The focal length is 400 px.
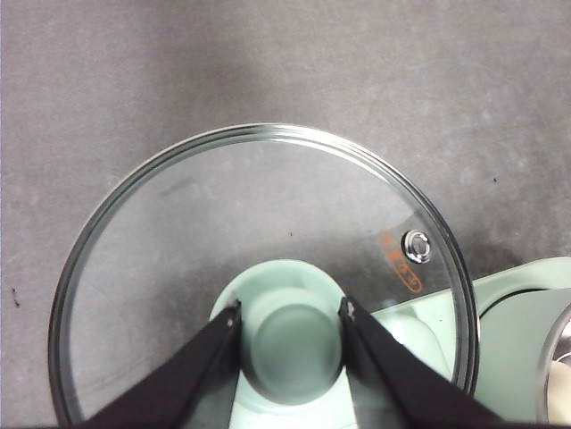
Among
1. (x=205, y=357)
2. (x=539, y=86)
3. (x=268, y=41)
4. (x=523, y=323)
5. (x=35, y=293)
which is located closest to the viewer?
(x=205, y=357)

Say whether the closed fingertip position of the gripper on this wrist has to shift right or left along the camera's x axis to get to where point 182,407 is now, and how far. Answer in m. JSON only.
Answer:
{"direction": "left", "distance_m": 0.021}

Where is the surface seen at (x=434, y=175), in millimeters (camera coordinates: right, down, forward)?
(145, -40, 414)

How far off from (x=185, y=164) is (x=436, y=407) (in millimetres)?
116

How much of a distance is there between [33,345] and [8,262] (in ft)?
0.235

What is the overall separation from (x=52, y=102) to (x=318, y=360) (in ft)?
1.231

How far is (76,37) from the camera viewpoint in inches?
15.25

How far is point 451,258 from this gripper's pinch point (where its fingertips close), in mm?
75

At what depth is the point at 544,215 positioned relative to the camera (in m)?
0.423

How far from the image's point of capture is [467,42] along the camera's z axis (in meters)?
0.457

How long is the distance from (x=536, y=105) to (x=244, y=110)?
1.062 ft

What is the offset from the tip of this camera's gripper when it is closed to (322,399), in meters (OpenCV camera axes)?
(0.008, 0.027, 0.003)

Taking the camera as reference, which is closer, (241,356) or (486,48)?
(241,356)

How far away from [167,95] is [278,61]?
11.7 centimetres

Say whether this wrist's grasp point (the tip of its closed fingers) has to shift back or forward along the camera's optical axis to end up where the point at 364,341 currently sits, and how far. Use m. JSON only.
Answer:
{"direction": "back", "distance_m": 0.030}

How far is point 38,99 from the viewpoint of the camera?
0.369 meters

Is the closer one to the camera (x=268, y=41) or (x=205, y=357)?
(x=205, y=357)

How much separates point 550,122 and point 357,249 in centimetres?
27.6

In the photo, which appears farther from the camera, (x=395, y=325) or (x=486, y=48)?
(x=486, y=48)

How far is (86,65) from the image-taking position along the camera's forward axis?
383 mm

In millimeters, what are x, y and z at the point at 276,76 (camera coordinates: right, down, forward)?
(-16, -140, 411)

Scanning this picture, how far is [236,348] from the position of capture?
108 mm

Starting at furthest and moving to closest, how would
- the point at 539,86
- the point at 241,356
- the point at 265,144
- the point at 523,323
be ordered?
the point at 539,86, the point at 523,323, the point at 265,144, the point at 241,356

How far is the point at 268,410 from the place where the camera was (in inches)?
4.53

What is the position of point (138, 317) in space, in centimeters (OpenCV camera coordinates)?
(-12.5, 8.4, 33.2)

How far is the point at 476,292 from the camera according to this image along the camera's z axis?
0.334 meters

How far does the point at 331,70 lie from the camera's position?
0.423m
